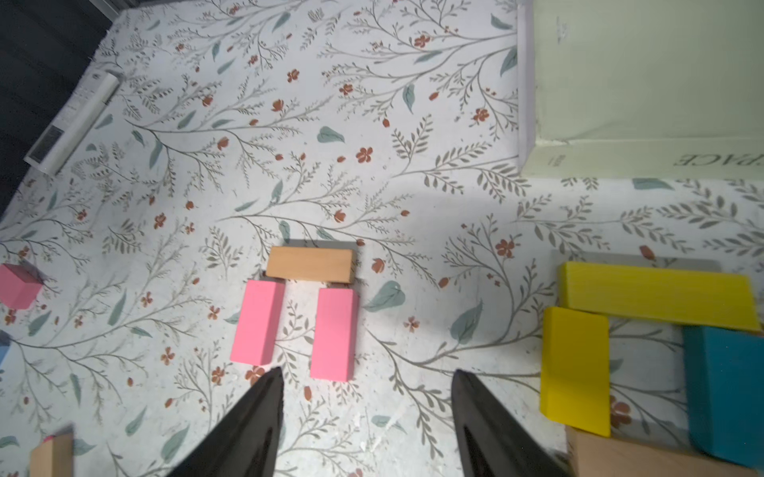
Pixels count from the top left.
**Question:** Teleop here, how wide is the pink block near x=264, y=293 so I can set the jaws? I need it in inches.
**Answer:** 1.2 in.

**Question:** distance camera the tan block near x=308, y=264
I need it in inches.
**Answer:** 8.6 in.

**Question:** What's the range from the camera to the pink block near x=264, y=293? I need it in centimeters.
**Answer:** 22.1 cm.

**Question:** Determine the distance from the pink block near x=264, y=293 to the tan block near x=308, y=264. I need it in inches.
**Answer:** 1.7 in.

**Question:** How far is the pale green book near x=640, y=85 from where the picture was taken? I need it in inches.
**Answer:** 6.7 in.

